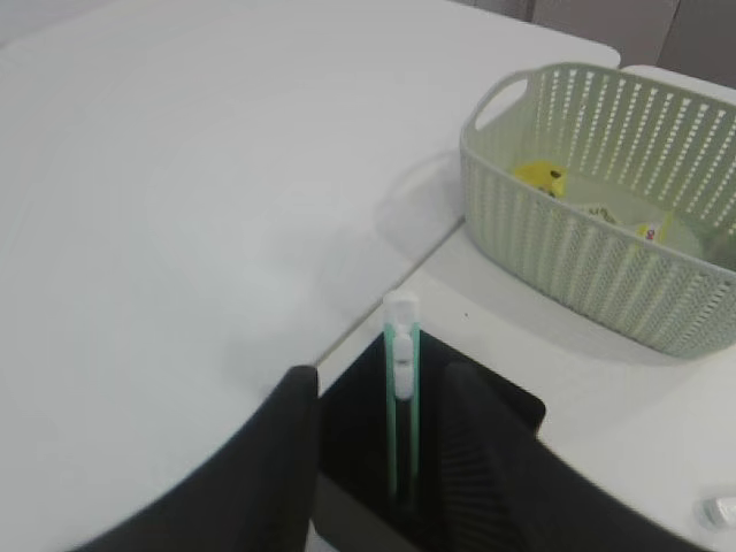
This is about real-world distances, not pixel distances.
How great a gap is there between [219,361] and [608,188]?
323 millimetres

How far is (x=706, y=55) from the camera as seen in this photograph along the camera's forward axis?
1.273 metres

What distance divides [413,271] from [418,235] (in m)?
0.035

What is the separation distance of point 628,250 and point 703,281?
37 millimetres

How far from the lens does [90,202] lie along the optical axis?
478 mm

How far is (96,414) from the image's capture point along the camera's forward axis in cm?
34.2

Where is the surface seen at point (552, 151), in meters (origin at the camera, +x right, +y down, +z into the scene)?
(0.149, -0.086, 0.461)

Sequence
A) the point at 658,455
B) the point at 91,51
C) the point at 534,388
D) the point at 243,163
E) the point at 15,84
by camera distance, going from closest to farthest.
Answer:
1. the point at 658,455
2. the point at 534,388
3. the point at 243,163
4. the point at 15,84
5. the point at 91,51

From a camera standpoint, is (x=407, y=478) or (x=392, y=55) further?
(x=392, y=55)

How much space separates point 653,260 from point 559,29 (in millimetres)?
1365

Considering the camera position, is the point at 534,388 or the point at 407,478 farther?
the point at 534,388

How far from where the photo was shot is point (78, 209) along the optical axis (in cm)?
47.3

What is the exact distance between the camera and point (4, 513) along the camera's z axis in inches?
11.93

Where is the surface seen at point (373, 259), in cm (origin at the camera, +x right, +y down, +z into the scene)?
(0.3, 0.2, 41.9)

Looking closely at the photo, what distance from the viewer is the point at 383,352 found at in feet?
0.851

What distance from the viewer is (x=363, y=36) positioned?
0.669 meters

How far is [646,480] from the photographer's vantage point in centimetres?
30.1

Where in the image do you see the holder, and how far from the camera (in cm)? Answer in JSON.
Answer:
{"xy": [527, 408], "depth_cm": 22.9}
